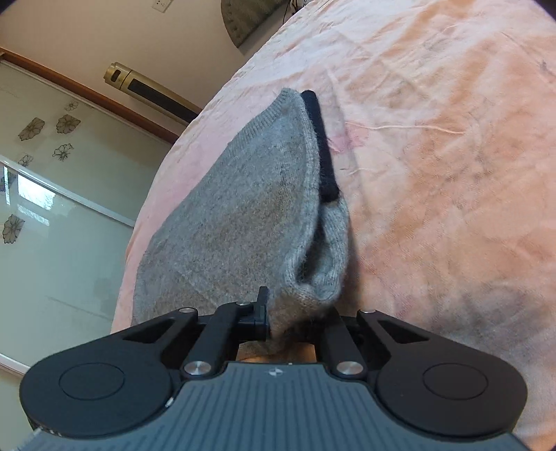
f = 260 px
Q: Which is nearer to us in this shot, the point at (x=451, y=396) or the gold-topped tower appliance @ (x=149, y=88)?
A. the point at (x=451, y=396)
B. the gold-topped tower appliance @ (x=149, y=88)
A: A
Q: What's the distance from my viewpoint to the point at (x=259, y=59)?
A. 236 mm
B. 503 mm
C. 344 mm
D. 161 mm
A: B
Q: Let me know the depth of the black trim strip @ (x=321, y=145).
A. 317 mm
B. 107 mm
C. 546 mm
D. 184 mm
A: D
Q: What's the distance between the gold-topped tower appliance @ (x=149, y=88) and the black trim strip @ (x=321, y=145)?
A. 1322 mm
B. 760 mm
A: A
